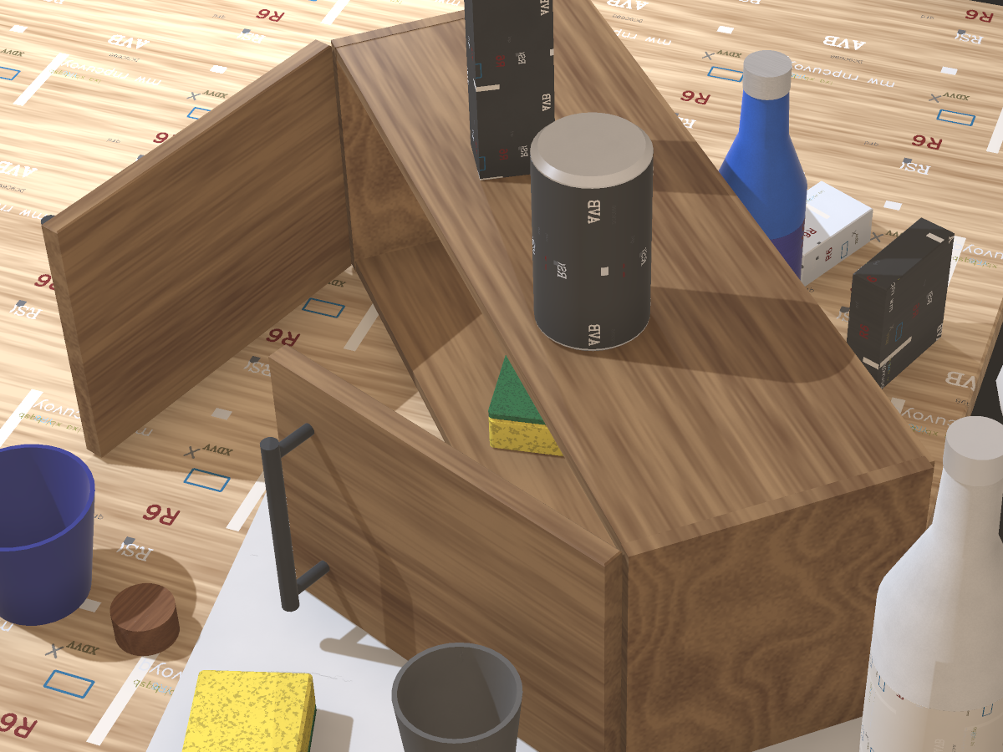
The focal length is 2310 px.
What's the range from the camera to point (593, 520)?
Approximately 1.45 meters

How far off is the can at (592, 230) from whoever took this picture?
Approximately 1.23 meters

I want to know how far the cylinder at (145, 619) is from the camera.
Approximately 1.38 meters

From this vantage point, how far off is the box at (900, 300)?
Approximately 1.51 meters

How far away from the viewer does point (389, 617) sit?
Approximately 1.36 meters

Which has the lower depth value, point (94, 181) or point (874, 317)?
Point (874, 317)

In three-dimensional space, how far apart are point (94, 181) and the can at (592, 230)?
Approximately 0.63 meters

